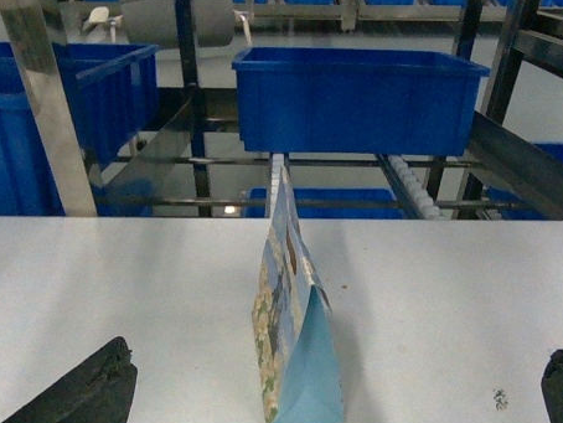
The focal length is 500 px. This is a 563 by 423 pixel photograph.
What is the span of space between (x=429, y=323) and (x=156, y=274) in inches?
10.28

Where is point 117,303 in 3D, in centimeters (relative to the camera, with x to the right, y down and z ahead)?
(-15.1, 8.5, 45.7)

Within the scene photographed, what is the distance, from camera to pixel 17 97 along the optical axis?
558mm

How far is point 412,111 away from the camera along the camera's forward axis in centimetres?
92.2

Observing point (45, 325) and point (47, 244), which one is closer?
point (45, 325)

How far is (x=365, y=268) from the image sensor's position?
0.491m

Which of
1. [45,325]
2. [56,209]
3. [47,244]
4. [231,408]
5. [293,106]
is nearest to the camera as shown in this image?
[231,408]

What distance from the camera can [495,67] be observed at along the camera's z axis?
110.5 centimetres

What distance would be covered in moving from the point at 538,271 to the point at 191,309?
13.62 inches

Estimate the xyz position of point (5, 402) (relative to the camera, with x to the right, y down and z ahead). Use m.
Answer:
(-0.208, 0.144, 0.370)

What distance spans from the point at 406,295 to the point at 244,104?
0.570 m

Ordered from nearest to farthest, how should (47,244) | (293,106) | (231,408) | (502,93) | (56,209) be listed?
(231,408), (47,244), (56,209), (293,106), (502,93)

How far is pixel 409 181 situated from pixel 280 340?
565 mm

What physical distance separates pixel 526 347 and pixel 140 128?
34.19 inches

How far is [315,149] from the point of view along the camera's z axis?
0.956 meters

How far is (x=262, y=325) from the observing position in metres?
0.399

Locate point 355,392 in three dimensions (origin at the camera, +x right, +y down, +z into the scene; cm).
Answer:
(5.6, 13.8, 36.9)

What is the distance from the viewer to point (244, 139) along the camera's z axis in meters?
0.960

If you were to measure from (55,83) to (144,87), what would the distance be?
61.4cm

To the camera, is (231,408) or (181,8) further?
(181,8)

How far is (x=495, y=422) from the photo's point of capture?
348mm

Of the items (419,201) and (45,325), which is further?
(419,201)

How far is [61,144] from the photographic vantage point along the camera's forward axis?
515mm
